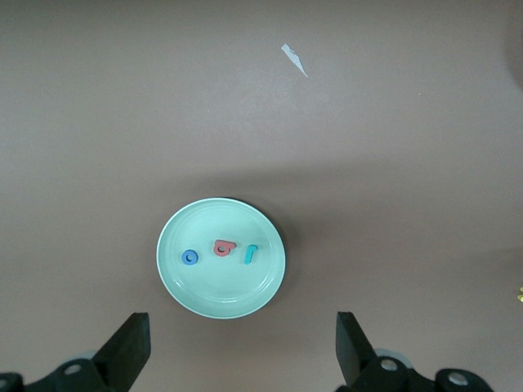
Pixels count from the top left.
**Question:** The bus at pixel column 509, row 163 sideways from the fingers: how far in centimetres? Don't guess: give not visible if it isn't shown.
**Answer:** not visible

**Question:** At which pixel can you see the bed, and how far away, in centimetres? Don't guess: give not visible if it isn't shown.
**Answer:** not visible

